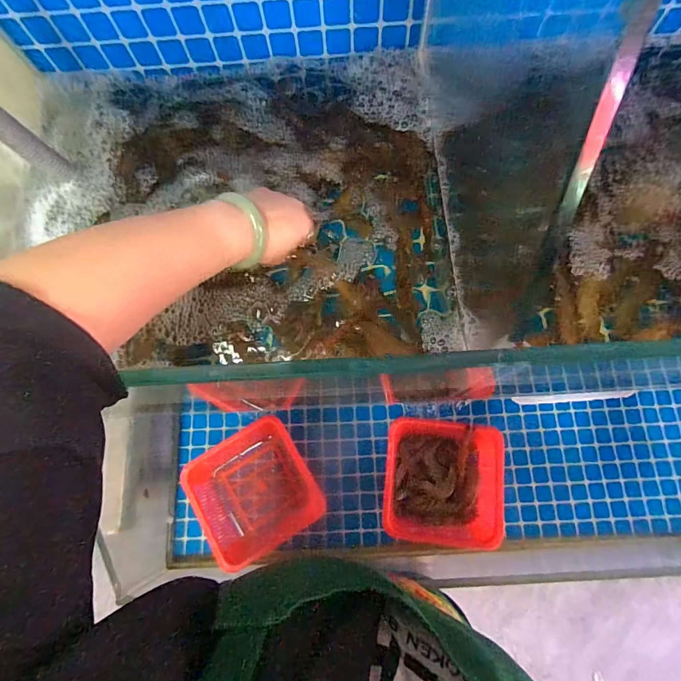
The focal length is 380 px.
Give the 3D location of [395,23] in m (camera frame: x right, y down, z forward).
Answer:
(0.061, -0.349, 0.421)

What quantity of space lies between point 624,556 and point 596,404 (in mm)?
263

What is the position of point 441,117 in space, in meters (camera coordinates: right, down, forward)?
(0.113, -0.249, 0.424)

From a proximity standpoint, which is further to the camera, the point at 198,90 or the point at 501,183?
the point at 198,90

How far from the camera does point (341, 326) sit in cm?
39.9

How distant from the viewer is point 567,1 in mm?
456

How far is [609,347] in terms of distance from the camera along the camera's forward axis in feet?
2.50

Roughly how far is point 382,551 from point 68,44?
823mm

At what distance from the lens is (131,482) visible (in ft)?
2.01

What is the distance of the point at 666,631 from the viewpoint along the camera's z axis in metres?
1.22

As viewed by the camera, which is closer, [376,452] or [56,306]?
[56,306]

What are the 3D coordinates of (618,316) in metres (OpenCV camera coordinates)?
(0.303, -0.026, 0.409)

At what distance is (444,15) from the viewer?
0.42 meters

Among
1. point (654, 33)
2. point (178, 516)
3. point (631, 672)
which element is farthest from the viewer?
point (631, 672)

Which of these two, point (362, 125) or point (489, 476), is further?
point (489, 476)

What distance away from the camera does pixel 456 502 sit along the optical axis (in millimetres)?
654

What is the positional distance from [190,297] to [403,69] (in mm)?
353

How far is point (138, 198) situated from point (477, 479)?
65.1 cm

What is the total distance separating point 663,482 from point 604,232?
567 millimetres

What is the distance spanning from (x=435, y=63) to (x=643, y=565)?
0.84 m

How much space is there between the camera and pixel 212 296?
384mm

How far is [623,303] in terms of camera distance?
40.3 centimetres

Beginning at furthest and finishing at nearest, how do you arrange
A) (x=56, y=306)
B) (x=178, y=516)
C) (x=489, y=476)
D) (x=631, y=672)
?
(x=631, y=672) → (x=178, y=516) → (x=489, y=476) → (x=56, y=306)
